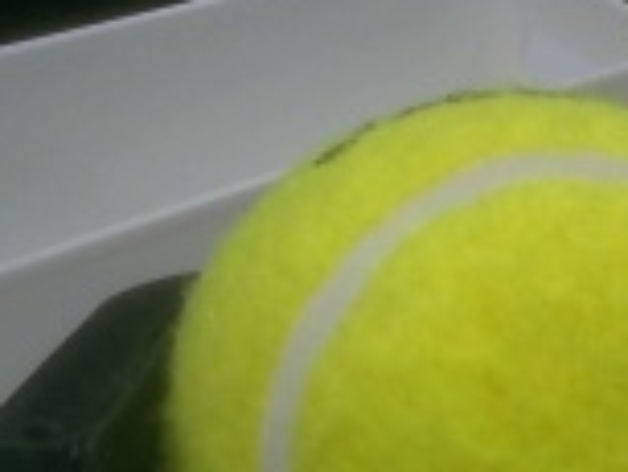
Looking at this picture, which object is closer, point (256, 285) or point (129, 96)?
point (256, 285)

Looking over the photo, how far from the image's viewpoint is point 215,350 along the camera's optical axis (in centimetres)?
7.3

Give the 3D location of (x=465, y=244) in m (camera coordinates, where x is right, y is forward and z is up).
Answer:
(0.011, 0.064, -0.001)

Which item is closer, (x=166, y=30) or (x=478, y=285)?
(x=478, y=285)

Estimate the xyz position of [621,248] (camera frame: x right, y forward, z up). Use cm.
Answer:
(2.3, 6.3, -0.1)

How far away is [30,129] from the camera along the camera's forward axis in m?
0.257

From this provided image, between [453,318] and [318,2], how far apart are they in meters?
0.232

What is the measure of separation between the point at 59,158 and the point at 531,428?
0.738ft

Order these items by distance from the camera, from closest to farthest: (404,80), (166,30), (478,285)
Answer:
1. (478,285)
2. (166,30)
3. (404,80)

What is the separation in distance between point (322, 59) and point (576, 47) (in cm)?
8.0

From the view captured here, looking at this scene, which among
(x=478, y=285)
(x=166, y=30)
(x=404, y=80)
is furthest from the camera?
(x=404, y=80)

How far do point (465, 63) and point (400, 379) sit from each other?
268 millimetres

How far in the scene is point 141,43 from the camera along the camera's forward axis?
0.853 feet

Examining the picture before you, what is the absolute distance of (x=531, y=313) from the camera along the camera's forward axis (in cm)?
6.1

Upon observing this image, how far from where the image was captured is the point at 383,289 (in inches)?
2.53

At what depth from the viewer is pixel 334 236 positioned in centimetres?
6.9

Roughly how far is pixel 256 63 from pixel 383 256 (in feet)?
0.729

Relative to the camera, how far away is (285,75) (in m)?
0.286

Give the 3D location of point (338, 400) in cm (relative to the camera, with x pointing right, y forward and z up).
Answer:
(0.2, 6.3, -1.2)

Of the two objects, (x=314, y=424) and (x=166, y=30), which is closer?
(x=314, y=424)

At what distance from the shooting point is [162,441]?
0.080 m

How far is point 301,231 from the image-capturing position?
0.071 meters

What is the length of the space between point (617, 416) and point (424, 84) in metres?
0.264
